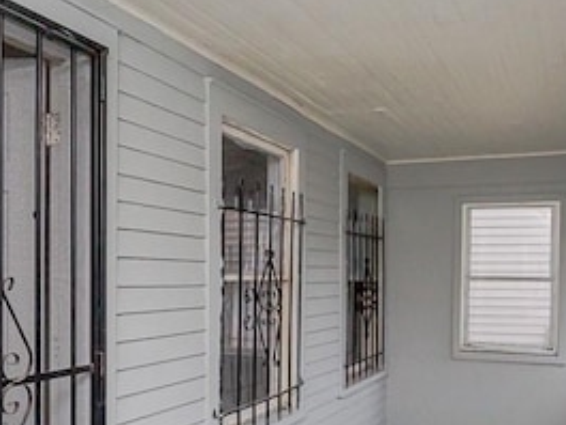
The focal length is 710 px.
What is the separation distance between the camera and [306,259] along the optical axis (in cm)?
440

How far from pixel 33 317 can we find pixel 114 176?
598 mm

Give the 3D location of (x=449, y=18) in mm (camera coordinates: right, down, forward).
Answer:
(647, -743, 2911)

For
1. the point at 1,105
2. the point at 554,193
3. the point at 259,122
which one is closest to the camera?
the point at 1,105

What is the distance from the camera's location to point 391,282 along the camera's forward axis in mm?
6221

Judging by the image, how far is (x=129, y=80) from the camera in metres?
2.73

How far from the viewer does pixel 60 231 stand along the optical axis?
2.33m

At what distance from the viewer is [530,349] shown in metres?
5.80

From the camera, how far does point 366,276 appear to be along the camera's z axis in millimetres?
5781

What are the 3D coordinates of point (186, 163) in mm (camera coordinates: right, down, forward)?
(-415, -201, 3087)

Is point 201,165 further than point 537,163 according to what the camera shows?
No

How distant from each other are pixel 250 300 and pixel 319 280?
2.91 feet

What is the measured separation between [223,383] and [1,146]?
182 cm

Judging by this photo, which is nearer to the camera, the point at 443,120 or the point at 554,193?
the point at 443,120

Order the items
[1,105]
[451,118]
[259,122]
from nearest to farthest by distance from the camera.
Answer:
[1,105], [259,122], [451,118]

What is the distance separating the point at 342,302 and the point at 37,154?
312 cm

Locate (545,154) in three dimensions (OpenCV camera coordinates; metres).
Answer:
(2.09, -0.44, 5.81)

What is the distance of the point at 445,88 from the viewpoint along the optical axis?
3966 millimetres

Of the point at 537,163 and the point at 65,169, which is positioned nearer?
the point at 65,169

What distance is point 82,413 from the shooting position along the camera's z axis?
7.63 feet

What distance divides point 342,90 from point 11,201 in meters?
2.23

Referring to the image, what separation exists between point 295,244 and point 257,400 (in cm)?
99

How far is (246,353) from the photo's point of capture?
12.4ft
